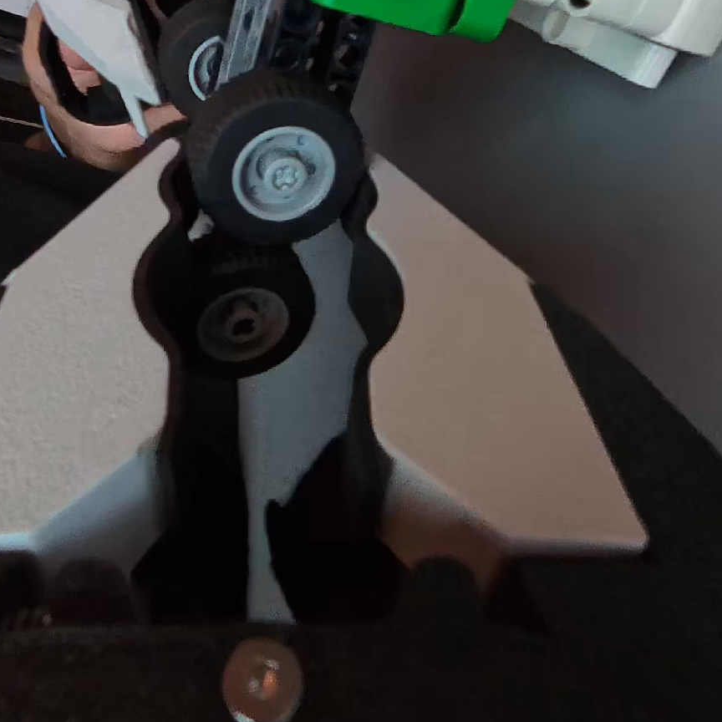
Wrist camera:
**Question:** the depth at pixel (694, 16) (mm)?
**Answer:** 119

**Question:** is pixel (45, 92) nearer to camera compared to pixel (542, 476)
Answer yes or no.
**Answer:** No.

**Question:** How much distance separates the camera from pixel (633, 460) (mm)?
**Answer:** 78

**Question:** Estimate the distance from the camera to pixel (373, 700). Use mm.
**Answer:** 56

**Question:** how far between pixel (542, 476) and pixel (373, 700)
Use mm.
**Answer:** 29

